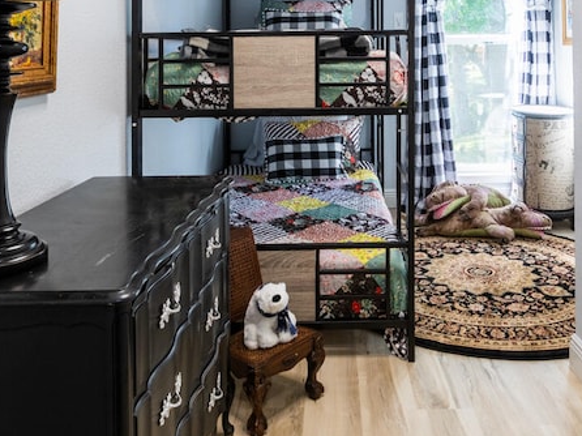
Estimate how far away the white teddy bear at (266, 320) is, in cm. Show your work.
Edge pixels: (270, 283), (270, 349)
Real span ≈ 22.3 cm
Span in the image = 349 − 283 = 66 px
Focal length ≈ 650 px
Depth = focal length × real span ÷ span in the image = 650 × 22.3 ÷ 66 = 219.6 cm
